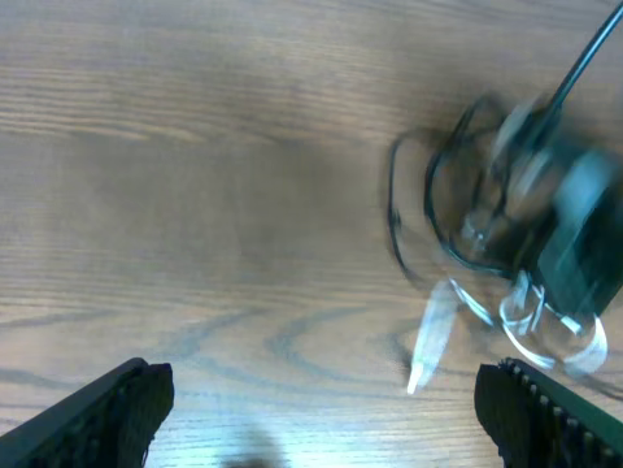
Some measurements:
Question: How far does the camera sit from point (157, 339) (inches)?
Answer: Its depth is about 16 in.

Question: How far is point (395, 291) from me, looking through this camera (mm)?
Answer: About 438 mm.

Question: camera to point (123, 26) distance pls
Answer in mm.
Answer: About 488 mm.

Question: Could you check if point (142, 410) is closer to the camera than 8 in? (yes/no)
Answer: Yes

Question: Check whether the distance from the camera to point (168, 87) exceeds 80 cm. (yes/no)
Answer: No

